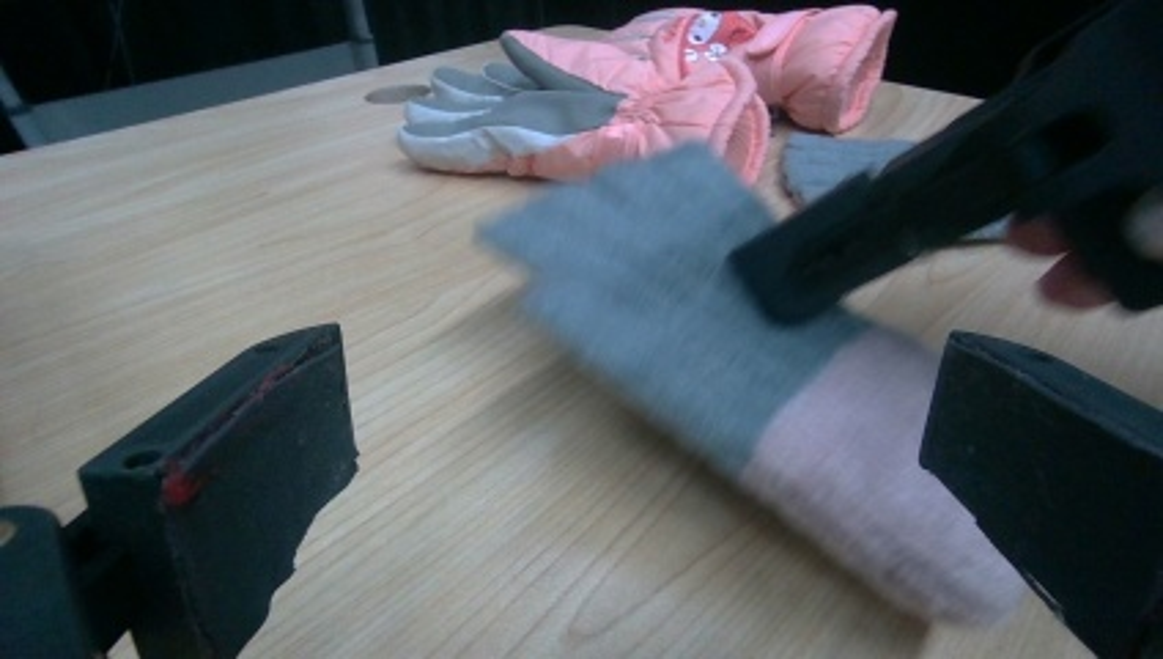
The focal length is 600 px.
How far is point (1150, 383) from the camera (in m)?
0.180
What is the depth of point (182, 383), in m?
0.197
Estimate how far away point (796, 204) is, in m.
0.279
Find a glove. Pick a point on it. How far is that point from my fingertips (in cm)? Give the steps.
Where the fingertips would meet: pixel (632, 369), depth ~ 11.4 cm
Glove: pixel (659, 300), depth ~ 17.1 cm
Ahead = object depth - fingertip depth = 17.1 - 11.4 = 5.7 cm
Right of the fingertips ~ 1.3 cm
Down from the fingertips ~ -1.6 cm
Total distance = sqrt(ahead**2 + right**2 + down**2) = sqrt(5.7**2 + 1.3**2 + (-1.6)**2) = 6.1 cm
